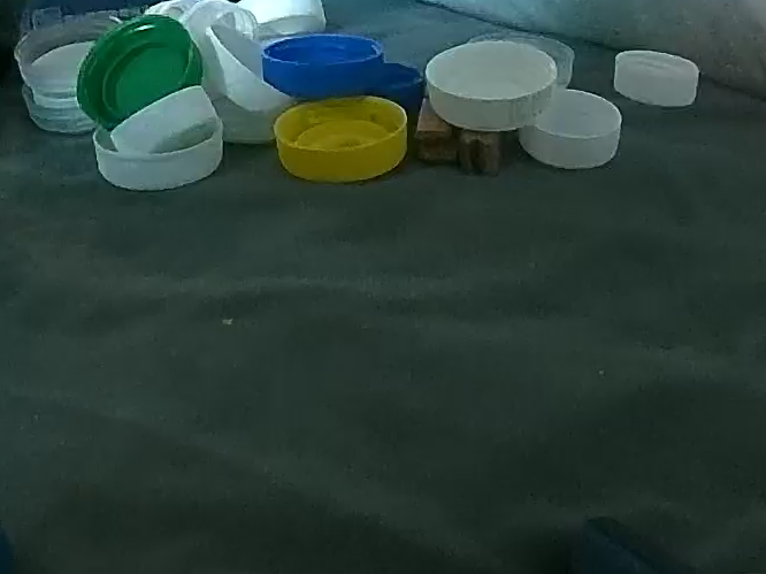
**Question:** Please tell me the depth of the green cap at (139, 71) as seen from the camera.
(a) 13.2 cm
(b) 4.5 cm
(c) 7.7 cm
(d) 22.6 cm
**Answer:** (d)

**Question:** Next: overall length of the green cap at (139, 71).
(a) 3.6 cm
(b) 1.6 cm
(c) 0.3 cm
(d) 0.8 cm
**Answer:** (a)

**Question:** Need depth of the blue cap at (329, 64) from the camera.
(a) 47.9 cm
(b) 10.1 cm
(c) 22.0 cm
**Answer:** (c)

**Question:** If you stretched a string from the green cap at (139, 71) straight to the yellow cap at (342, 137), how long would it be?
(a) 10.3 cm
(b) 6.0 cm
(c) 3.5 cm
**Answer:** (b)

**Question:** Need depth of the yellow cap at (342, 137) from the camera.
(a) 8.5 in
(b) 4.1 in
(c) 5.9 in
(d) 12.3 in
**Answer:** (a)

